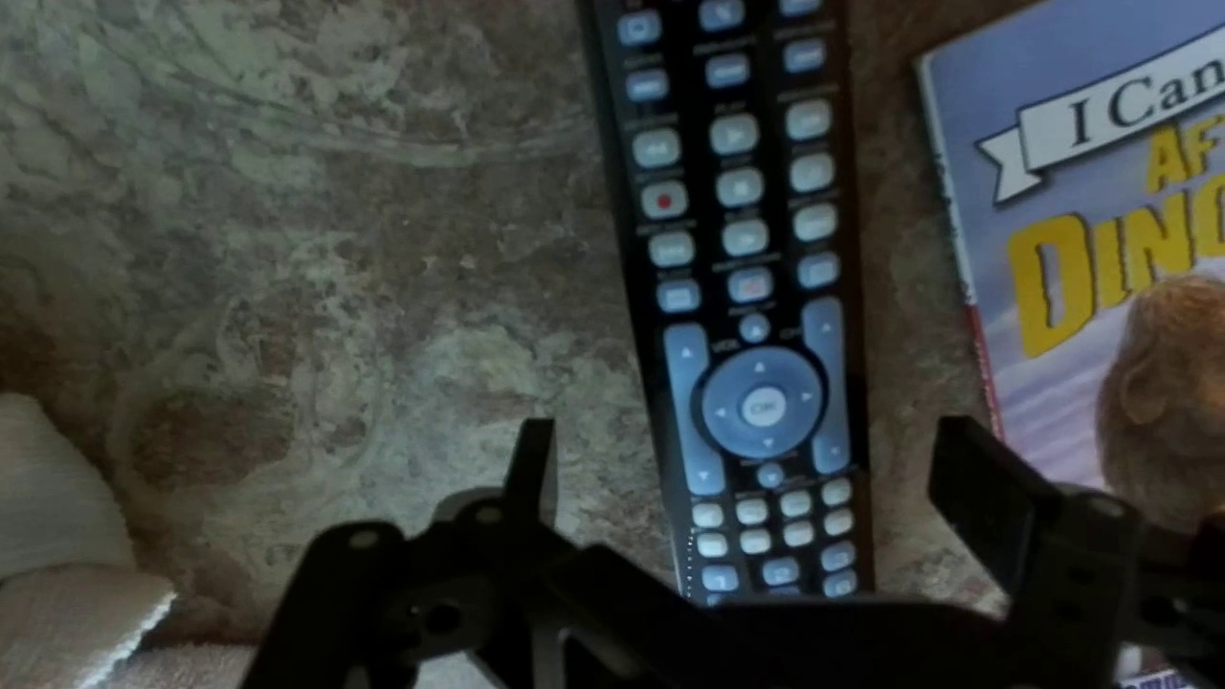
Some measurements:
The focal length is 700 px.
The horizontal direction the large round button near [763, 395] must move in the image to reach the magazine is right.
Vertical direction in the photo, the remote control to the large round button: down.
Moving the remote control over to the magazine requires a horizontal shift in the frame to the right.
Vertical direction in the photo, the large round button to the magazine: up.
